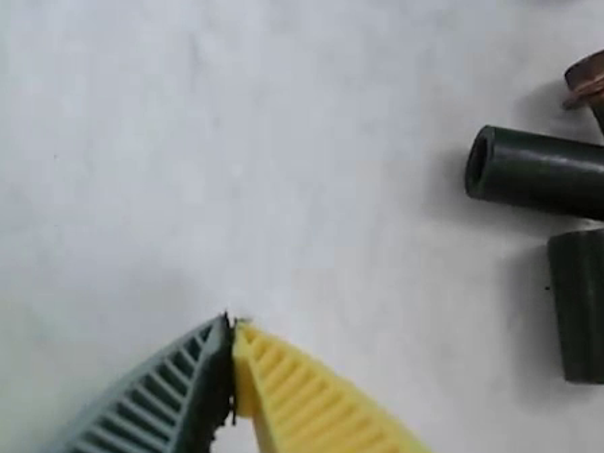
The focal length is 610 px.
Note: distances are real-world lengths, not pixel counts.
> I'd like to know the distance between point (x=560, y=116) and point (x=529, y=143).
23 mm.
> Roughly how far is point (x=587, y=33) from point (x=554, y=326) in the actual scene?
78 mm.
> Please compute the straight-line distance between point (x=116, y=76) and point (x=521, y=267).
112 mm.
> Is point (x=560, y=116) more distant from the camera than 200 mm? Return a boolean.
False
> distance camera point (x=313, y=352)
145 mm.
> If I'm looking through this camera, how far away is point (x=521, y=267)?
152 mm.
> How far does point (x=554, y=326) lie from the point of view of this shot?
150 mm.
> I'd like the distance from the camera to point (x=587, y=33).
165 mm.
